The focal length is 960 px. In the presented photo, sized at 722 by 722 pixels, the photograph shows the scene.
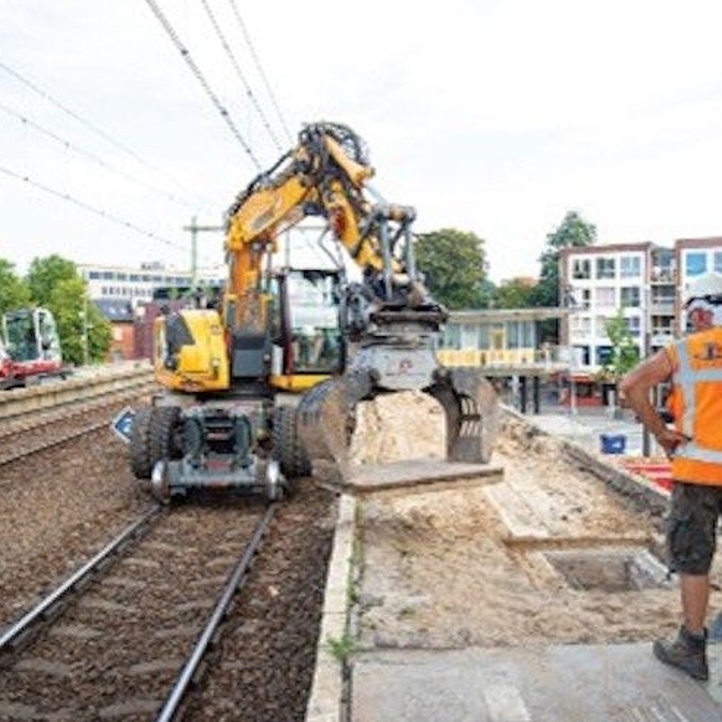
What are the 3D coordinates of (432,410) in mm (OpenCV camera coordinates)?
(1560, 1076, 21091)

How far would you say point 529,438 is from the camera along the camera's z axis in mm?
15797

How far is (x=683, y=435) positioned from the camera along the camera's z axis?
452 centimetres

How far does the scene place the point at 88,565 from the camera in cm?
822

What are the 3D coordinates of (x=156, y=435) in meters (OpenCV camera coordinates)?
(-2.38, 0.86, 11.25)

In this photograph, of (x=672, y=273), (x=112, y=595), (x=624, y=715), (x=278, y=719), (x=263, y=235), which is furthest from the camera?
(x=672, y=273)

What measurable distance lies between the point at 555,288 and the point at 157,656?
65296 mm

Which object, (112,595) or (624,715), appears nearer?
(624,715)

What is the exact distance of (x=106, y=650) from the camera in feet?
21.3

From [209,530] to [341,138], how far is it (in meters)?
4.40

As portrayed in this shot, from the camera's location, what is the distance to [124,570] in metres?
8.40

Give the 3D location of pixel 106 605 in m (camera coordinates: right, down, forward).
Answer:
(-1.95, 1.87, 7.42)

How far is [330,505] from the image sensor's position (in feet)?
36.0

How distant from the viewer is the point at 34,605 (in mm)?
7293

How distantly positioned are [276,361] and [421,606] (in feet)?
19.9

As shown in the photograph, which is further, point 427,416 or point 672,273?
point 672,273

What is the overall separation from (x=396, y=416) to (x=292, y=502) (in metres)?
8.68

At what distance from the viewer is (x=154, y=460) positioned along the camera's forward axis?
11326 millimetres

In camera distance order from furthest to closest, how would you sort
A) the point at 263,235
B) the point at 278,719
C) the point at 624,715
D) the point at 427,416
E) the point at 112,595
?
the point at 427,416 → the point at 263,235 → the point at 112,595 → the point at 278,719 → the point at 624,715

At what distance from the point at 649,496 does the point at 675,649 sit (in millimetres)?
5791

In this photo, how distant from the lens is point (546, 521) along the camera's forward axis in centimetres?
937

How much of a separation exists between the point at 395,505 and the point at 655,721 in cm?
577

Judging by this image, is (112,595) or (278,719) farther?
(112,595)
